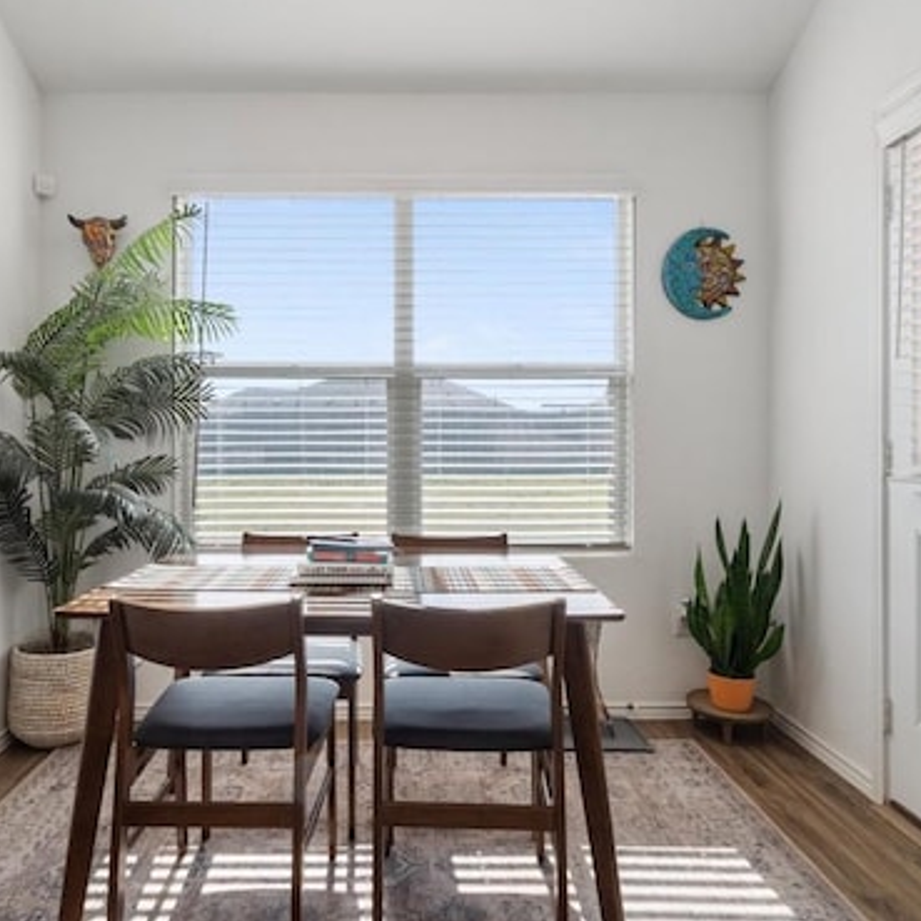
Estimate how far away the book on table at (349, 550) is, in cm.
214.1
